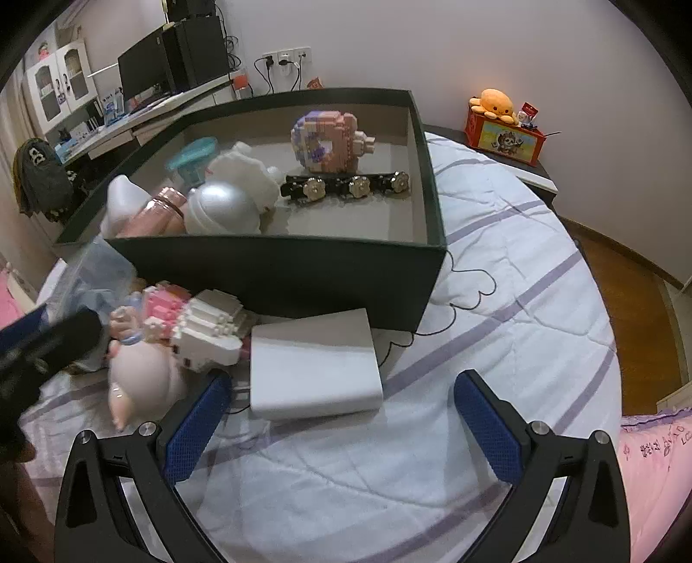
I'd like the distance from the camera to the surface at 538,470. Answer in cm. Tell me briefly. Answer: About 4.4 cm from the camera.
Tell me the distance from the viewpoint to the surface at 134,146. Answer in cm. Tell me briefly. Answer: Roughly 135.4 cm.
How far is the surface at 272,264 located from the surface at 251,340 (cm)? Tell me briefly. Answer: roughly 3.3 cm
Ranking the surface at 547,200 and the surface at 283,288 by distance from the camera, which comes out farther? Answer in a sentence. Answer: It would be the surface at 547,200.
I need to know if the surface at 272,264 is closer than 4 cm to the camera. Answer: No.
